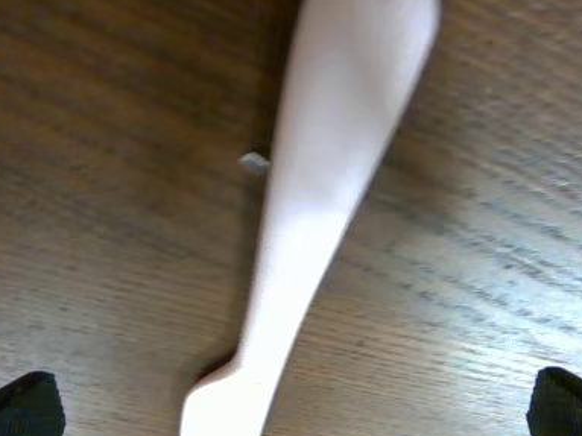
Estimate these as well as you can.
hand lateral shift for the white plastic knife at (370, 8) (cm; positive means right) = +1.2
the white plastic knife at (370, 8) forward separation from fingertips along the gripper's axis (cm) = 1.7
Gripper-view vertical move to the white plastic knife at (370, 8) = up
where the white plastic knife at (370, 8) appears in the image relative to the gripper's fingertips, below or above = above
